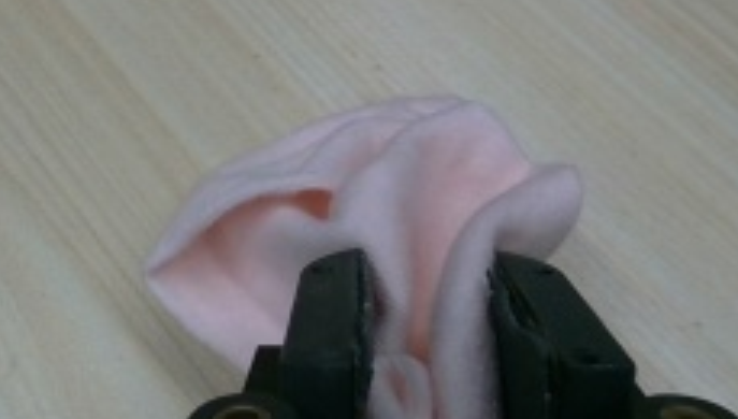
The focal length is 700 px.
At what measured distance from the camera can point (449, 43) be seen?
0.17m

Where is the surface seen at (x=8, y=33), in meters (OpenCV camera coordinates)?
(-0.087, -0.042, 0.172)

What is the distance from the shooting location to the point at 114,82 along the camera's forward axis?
0.17 metres

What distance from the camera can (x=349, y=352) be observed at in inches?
2.93

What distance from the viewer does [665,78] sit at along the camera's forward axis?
0.554 feet

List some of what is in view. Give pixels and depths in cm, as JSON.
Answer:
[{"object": "held pink sock", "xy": [394, 204], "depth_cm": 12.3}]

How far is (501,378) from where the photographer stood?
0.09 m

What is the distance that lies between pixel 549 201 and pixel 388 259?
3.5 cm

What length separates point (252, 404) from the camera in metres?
0.07

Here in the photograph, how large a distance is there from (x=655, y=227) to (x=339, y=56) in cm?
8.2

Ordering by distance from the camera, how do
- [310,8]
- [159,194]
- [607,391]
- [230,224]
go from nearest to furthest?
1. [607,391]
2. [230,224]
3. [159,194]
4. [310,8]

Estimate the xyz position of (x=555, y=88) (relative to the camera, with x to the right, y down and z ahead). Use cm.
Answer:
(4.4, -2.8, 16.7)

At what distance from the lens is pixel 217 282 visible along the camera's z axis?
12.5 centimetres

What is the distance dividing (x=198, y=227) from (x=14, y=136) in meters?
0.07

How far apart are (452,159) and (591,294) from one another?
4.3 cm

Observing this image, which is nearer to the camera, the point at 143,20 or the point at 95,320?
the point at 95,320

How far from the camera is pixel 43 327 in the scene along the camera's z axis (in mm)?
143

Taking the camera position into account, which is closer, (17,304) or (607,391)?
(607,391)
